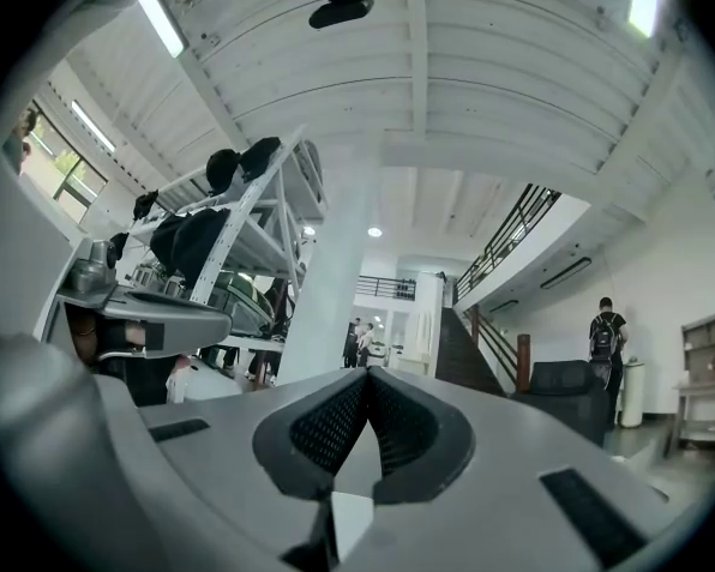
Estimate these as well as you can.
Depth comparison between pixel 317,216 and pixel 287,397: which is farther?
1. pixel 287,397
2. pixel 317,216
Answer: 2
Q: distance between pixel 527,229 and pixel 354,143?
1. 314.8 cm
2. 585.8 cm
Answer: 1
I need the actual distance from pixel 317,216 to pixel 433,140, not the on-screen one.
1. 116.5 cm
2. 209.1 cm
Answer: 1
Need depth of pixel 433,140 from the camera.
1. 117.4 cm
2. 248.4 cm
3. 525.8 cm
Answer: 1
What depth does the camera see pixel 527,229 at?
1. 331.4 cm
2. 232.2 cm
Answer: 2
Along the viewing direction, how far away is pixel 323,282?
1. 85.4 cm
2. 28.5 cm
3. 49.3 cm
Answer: 1
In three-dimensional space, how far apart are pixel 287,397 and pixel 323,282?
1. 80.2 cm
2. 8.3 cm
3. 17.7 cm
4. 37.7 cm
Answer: 1
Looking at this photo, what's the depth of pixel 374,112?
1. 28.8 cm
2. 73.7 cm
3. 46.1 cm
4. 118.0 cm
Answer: 4
